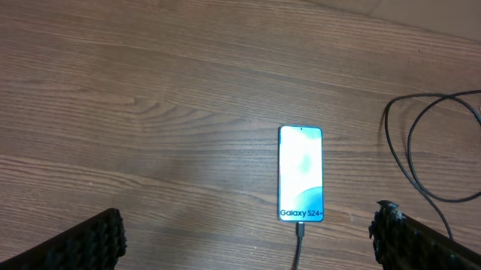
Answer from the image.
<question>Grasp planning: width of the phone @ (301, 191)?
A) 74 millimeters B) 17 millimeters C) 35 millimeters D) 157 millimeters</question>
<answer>A</answer>
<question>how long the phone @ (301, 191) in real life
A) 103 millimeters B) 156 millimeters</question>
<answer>B</answer>
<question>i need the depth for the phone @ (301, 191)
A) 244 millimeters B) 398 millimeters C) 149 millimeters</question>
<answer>B</answer>
